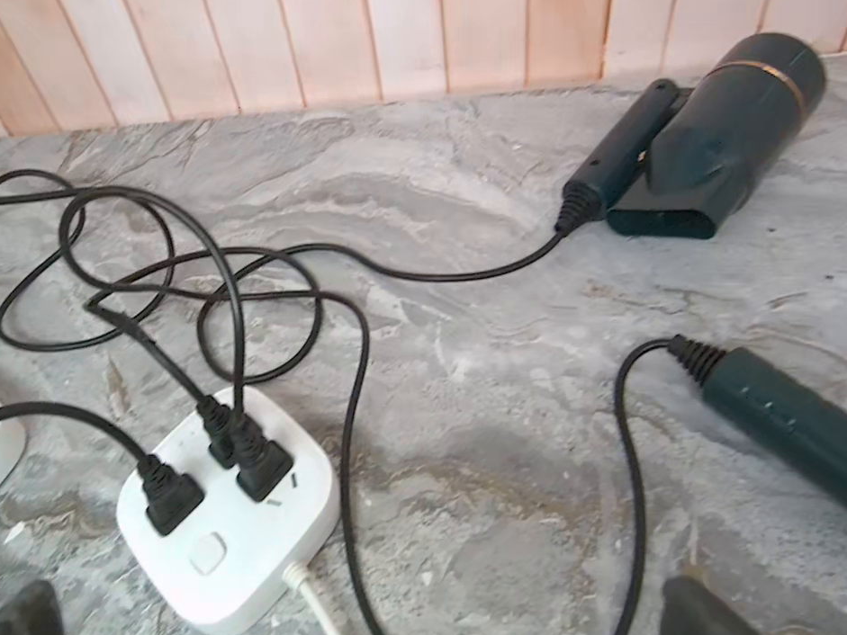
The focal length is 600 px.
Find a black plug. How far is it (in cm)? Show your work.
Position in the image: (175, 494)
Edge pixels: (138, 466), (187, 516)
Size in pixels = sqrt((187 - 138)^2 + (516 - 466)^2) = 70 px
Real size: about 3.5 cm
Distance = focal length * real size / size in pixels = 600 * 3.5 / 70 = 30.0 cm
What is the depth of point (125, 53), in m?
0.59
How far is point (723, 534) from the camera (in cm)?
28.5
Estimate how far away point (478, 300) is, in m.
0.40
